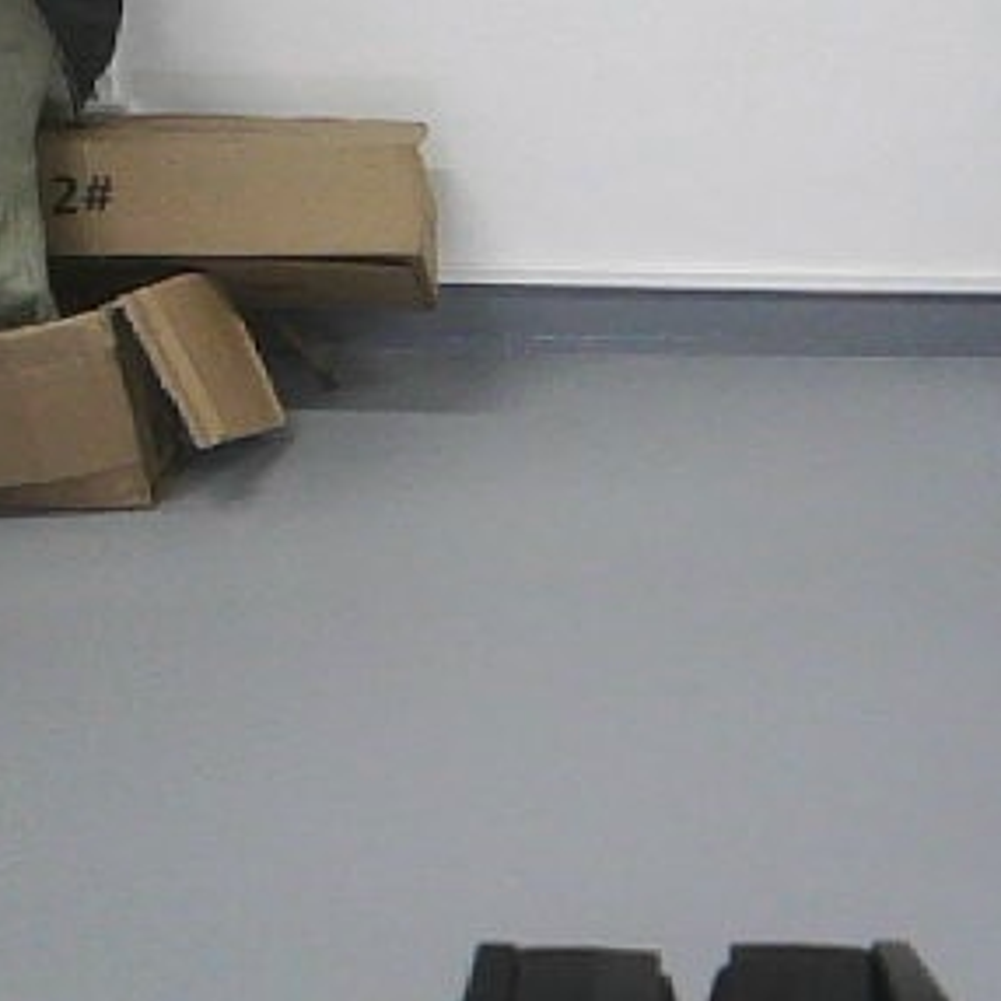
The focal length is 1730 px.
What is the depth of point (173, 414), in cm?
229.2
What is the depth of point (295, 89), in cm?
250.7
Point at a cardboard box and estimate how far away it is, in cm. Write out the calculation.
Pixel: (299, 211)
Endpoints: (238, 117), (238, 302)
Apparent size = 302 - 117 = 185 px
Actual size ≈ 25.6 cm
Depth = focal length × actual size / apparent size = 1730 × 25.6 / 185 = 239.4 cm
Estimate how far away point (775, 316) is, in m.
2.69
